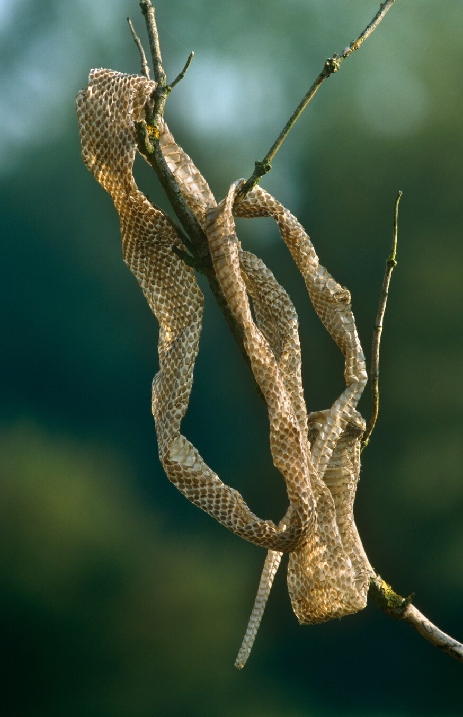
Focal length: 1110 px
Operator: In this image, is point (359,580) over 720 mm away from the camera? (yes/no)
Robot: no
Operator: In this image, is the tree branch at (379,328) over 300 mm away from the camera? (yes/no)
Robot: yes
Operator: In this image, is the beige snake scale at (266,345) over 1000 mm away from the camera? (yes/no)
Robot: no
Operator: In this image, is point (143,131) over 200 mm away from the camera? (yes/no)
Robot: yes
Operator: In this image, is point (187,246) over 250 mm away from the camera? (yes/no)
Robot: yes
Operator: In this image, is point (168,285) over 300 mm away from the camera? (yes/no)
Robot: yes
